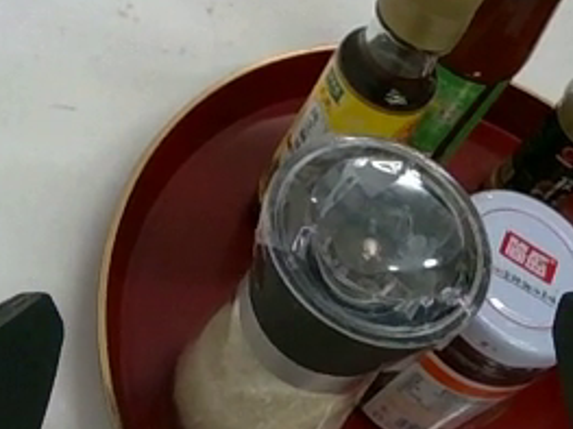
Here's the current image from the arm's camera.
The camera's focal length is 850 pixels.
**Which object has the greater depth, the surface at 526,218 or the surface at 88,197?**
surface at 88,197

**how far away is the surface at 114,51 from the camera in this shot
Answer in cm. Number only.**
39.8

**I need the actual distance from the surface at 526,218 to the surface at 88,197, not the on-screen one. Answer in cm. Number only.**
17.6

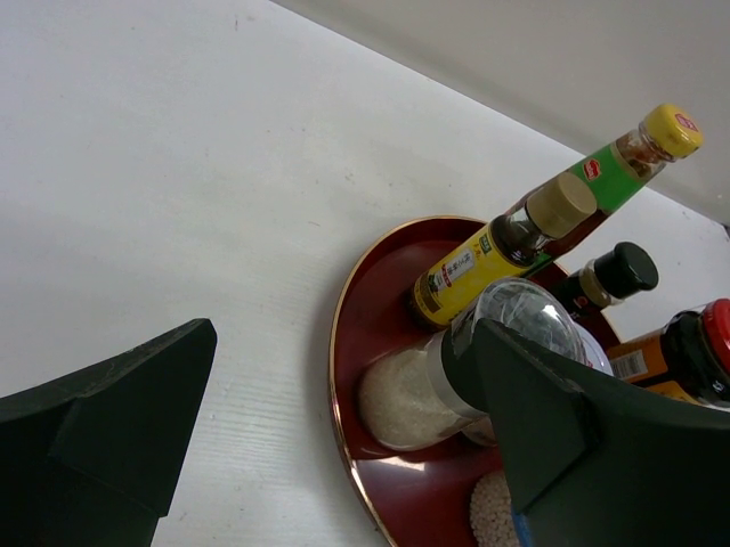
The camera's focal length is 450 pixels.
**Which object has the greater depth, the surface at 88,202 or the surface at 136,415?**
surface at 88,202

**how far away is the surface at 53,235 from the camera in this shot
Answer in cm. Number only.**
26.1

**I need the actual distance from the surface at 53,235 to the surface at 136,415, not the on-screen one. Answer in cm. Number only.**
21.5

